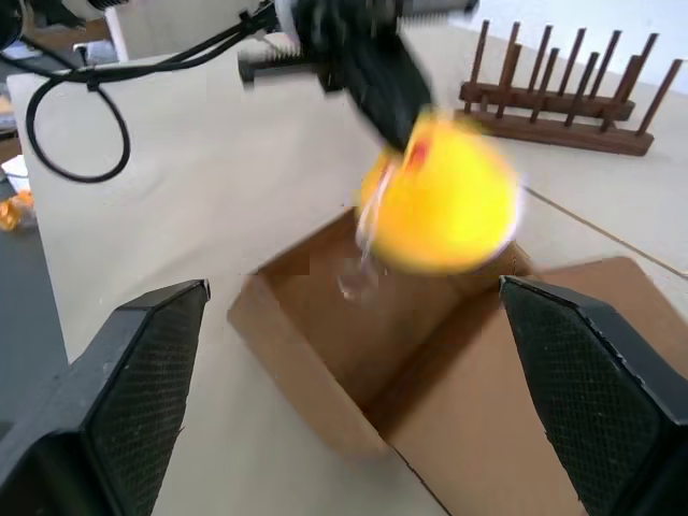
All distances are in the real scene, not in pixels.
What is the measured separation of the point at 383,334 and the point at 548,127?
0.338 metres

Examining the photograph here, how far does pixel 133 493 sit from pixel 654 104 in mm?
537

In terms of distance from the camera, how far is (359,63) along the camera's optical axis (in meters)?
0.195

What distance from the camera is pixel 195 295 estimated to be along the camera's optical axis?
9.5 cm

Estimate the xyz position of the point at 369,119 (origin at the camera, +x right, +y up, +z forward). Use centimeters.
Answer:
(1.6, 6.4, 19.8)

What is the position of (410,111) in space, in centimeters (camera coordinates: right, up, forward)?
(3.3, 6.4, 18.6)

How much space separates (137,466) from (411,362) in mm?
197

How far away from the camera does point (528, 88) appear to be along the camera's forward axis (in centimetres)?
51.8

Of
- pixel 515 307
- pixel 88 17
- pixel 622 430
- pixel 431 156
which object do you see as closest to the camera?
pixel 622 430

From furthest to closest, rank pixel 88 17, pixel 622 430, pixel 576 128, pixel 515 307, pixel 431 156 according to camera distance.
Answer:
1. pixel 576 128
2. pixel 88 17
3. pixel 431 156
4. pixel 515 307
5. pixel 622 430

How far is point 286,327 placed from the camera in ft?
0.634

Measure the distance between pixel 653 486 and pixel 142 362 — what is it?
0.254 ft

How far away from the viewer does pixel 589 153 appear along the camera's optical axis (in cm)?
44.4

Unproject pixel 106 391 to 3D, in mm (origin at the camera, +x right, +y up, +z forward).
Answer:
(-32, -19, 58)

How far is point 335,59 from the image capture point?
20.6 cm

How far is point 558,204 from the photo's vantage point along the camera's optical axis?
0.376 metres

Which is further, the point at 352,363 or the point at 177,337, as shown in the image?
the point at 352,363

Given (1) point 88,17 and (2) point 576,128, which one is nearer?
(1) point 88,17

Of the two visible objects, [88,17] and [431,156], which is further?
[88,17]

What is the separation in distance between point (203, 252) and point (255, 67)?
0.173 m

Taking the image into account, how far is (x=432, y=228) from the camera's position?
0.588 ft

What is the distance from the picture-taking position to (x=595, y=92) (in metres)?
0.499

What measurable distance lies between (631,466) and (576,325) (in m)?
0.022
